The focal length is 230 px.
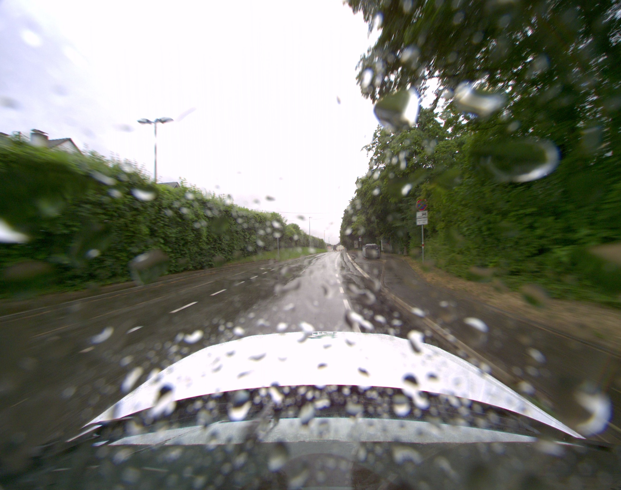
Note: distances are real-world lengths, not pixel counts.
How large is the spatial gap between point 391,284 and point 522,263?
366cm

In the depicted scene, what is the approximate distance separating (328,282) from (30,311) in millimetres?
8295

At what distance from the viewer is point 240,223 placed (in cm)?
1943

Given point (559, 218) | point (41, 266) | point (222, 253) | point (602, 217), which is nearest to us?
point (602, 217)

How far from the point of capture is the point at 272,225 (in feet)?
93.7

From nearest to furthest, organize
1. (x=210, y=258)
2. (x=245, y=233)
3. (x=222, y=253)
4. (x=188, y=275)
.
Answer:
(x=188, y=275) → (x=210, y=258) → (x=222, y=253) → (x=245, y=233)

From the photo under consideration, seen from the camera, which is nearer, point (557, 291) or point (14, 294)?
point (557, 291)

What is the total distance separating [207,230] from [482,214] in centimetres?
1389

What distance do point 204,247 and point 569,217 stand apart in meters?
15.2

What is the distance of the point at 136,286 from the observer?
8.71m

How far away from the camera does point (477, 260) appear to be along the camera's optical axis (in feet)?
24.1

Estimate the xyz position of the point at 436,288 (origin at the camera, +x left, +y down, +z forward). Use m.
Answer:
(-3.76, 1.37, 7.16)

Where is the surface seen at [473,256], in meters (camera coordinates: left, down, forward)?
(-4.92, 0.40, 7.21)

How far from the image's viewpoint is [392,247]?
32.3m

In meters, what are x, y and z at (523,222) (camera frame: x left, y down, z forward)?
(-5.30, -0.52, 5.90)

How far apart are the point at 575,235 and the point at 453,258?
3766 millimetres

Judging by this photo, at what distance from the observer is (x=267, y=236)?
87.1 feet

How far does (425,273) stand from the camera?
33.3 feet

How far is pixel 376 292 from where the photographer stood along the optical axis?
293 inches

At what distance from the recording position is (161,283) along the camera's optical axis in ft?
32.9

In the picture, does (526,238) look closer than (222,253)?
Yes

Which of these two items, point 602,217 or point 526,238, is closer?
point 602,217

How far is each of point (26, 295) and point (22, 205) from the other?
8.00ft
